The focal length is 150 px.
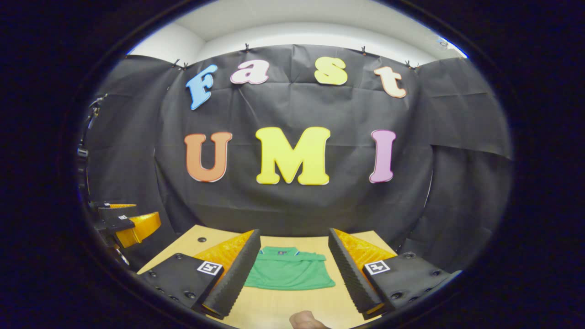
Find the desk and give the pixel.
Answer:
[293,311]

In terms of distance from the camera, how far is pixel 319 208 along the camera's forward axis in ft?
2.321

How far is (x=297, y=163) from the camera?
0.688 meters

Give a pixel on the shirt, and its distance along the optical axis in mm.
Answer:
(288,274), 430 mm

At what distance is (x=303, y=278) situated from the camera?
1.332ft

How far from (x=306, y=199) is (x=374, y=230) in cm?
50.6

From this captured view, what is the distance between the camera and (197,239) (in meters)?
0.570

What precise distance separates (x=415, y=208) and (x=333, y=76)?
1.091 meters

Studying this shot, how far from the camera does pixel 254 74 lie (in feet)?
2.110

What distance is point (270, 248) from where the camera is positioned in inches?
23.94

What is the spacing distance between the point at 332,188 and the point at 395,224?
0.565 m

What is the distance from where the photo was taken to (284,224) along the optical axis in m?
0.724

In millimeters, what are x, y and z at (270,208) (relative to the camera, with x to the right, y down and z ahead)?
(-114, 227, 711)

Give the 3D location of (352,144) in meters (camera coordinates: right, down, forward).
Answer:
(0.289, -0.136, 0.677)

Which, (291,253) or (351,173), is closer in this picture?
(291,253)

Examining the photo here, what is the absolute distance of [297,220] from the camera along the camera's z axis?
2.364 feet

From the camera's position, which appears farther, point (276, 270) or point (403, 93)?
point (403, 93)

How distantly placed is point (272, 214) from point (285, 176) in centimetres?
23.5

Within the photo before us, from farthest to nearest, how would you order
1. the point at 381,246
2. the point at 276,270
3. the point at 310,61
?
the point at 310,61 > the point at 381,246 > the point at 276,270
